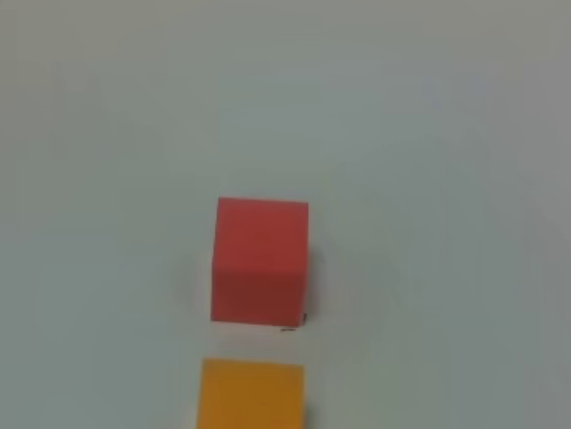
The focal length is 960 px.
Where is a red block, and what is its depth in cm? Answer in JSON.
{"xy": [260, 247], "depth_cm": 41.4}
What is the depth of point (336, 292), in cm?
45.3
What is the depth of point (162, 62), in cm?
53.9
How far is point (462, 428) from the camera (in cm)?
41.4
